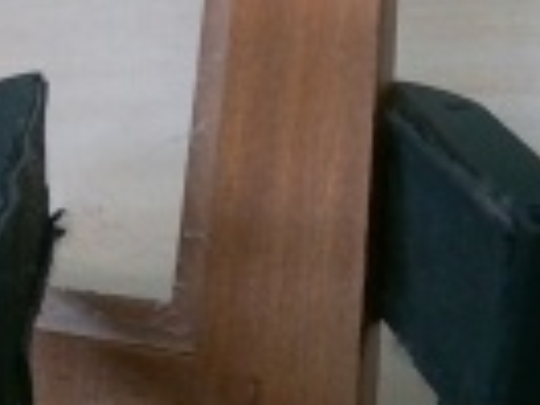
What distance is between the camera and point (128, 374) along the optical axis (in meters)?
0.087

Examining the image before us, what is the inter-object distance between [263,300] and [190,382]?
1.1 cm

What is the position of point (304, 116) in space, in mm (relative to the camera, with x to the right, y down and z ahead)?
(3, -9, 94)

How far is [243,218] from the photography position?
0.304 feet

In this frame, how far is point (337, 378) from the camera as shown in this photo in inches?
3.32

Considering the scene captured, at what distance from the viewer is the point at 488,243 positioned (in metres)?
0.079

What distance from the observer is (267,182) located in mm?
93

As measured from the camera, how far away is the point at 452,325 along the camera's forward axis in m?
0.085

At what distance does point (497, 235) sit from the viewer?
7.7 centimetres

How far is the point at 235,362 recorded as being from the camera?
87mm

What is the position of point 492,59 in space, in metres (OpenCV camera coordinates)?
(0.039, -0.026, 0.165)

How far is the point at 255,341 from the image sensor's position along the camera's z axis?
0.286ft

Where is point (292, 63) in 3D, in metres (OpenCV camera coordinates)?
(0.002, -0.015, 0.096)

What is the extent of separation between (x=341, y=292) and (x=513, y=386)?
0.017m
